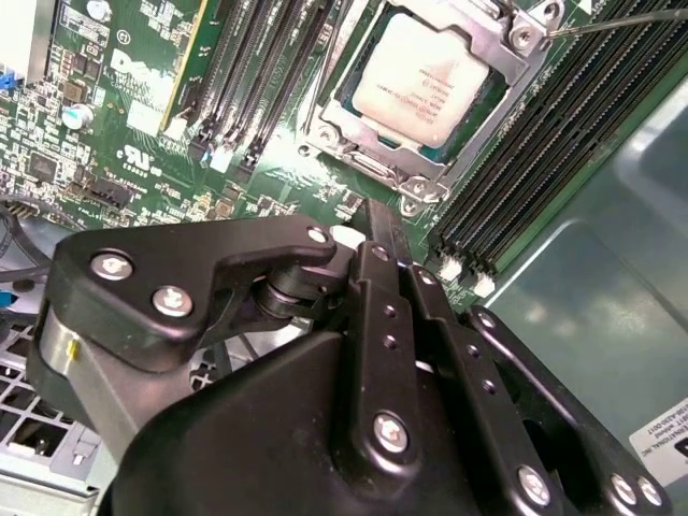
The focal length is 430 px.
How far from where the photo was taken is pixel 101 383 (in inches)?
2.69

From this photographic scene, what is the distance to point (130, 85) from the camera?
0.579ft

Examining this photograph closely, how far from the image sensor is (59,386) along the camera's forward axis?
0.08 meters

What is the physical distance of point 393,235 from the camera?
5.81 inches

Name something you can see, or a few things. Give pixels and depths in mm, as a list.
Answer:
- cpu (421, 80): 166 mm
- metal-framed socket (513, 48): 162 mm

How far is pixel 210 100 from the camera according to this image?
0.17 m

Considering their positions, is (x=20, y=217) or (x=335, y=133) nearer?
(x=335, y=133)

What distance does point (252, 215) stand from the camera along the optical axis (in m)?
0.21

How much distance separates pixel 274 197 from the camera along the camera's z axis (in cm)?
20.4

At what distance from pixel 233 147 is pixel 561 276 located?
0.501 ft

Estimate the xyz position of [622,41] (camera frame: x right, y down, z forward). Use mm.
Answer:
(108, -82, 163)

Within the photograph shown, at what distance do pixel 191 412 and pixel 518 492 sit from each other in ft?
0.16

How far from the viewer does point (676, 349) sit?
131mm

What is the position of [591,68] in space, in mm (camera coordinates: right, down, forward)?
(100, -74, 168)

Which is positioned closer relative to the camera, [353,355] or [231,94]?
[353,355]

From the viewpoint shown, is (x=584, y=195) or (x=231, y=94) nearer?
(x=231, y=94)

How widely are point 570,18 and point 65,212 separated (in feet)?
0.79

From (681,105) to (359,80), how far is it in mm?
132
